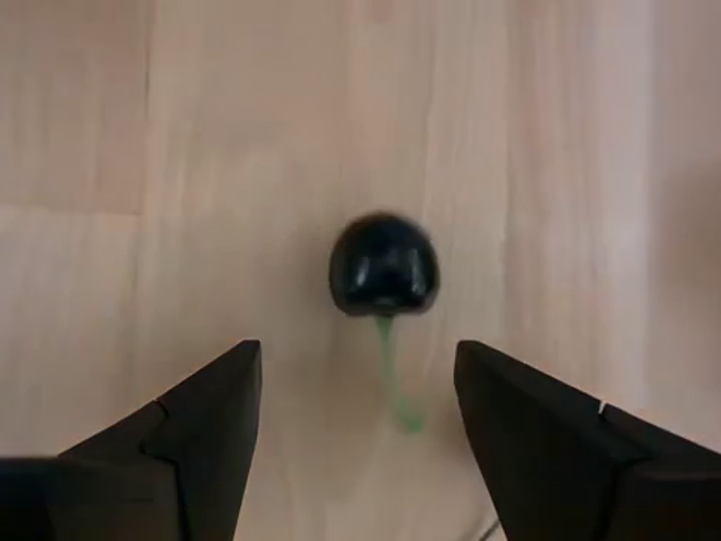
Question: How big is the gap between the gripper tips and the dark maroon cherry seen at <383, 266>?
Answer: Close to 0.023 m.

